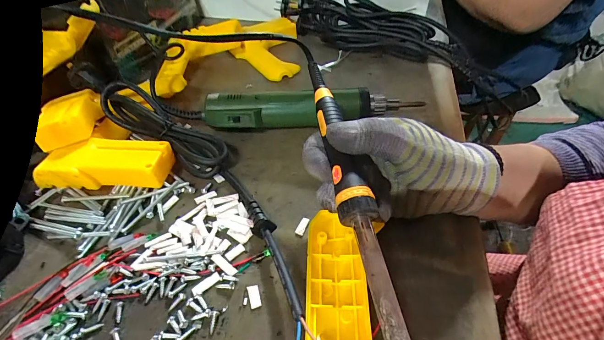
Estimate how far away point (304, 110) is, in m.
0.322
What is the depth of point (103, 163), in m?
0.271
